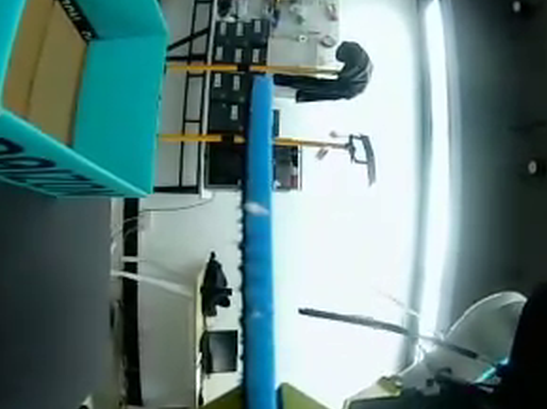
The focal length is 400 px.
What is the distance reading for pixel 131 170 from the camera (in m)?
0.583

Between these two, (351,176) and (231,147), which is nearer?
(231,147)

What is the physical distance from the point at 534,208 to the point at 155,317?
3350 millimetres

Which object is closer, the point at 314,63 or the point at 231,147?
the point at 231,147

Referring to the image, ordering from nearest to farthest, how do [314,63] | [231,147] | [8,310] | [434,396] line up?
[434,396], [8,310], [231,147], [314,63]

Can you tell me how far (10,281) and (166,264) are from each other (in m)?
2.701

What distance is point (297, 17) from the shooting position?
3217 mm

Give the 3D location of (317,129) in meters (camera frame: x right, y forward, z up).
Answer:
(0.359, 3.174, 0.614)

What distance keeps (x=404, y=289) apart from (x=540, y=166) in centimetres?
161.0

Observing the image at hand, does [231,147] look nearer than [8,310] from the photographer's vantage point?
No

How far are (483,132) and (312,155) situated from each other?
1579 mm

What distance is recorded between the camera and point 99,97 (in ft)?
1.936

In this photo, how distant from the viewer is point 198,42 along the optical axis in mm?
2978

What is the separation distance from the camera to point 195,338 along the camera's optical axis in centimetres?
252.1

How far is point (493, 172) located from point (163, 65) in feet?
10.895

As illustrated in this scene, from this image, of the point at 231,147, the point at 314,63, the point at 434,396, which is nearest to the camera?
the point at 434,396

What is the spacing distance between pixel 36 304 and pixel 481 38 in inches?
154.77

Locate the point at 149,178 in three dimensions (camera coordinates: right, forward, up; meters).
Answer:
(-0.185, 0.580, 0.042)

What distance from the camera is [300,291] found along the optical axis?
10.170ft

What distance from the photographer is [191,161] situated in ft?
10.175

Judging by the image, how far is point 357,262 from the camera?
3.174 m

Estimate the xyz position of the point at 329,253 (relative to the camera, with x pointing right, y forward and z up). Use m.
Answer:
(0.446, 3.143, -0.388)

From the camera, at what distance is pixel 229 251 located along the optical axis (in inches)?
121.17
